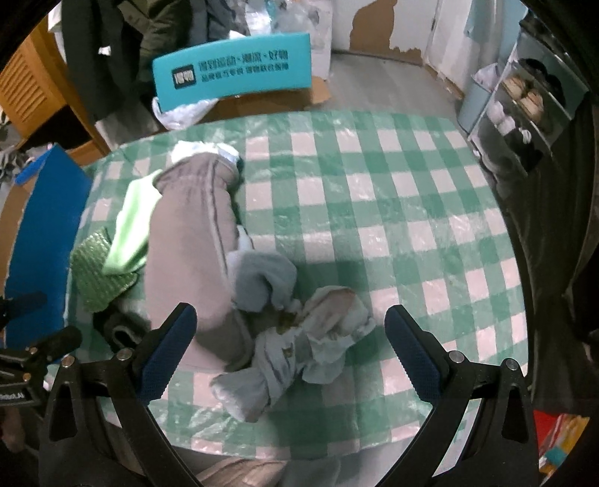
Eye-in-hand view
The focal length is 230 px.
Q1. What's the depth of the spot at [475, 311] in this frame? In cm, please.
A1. Approximately 19cm

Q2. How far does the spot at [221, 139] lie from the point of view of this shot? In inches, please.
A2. Approximately 11in

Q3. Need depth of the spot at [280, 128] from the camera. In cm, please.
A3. Approximately 28cm

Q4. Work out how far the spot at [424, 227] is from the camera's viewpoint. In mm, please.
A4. Approximately 233mm

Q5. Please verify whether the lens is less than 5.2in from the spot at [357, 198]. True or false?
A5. False

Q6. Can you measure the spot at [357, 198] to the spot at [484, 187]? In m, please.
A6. Approximately 0.19m

